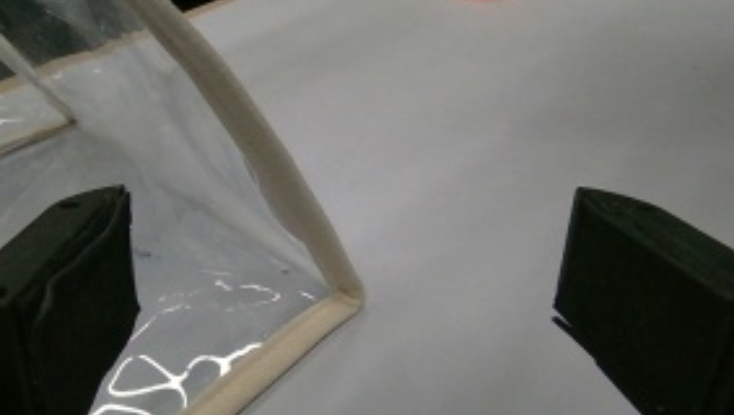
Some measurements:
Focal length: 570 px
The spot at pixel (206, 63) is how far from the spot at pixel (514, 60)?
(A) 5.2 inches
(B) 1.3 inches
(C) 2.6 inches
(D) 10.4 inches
D
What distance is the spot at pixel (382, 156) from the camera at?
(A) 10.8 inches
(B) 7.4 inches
A
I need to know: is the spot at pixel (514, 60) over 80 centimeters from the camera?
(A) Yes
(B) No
B
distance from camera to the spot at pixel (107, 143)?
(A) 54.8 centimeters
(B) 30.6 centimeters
B
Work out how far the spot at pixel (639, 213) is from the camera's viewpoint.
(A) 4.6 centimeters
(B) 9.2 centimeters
B
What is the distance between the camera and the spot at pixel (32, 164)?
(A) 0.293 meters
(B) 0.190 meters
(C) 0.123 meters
A
